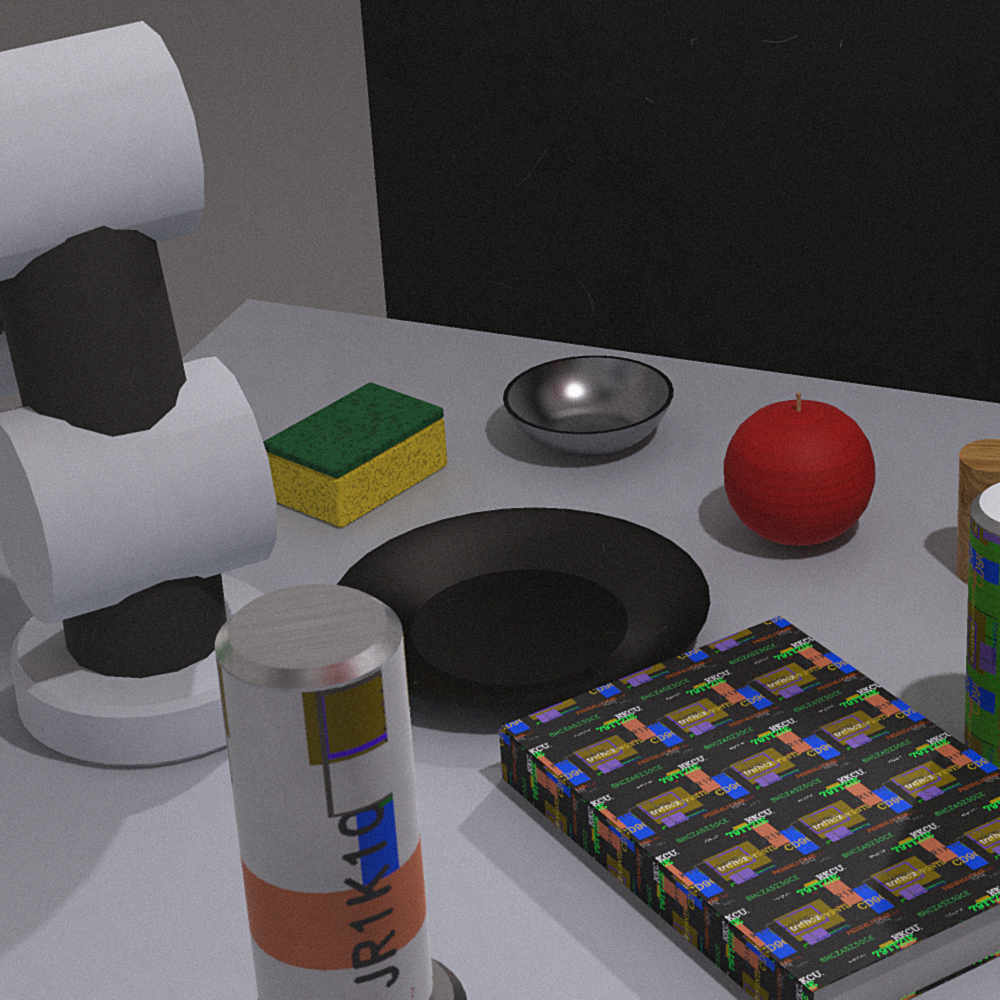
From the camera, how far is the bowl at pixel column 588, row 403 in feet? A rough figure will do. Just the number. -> 6
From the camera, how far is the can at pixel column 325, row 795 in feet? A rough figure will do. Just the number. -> 3
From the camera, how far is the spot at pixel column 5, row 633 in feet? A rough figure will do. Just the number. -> 5
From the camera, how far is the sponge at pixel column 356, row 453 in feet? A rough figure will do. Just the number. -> 5
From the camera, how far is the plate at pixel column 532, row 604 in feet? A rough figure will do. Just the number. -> 5
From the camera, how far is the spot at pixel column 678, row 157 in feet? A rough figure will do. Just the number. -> 6
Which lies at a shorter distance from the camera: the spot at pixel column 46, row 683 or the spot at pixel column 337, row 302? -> spot at pixel column 46, row 683
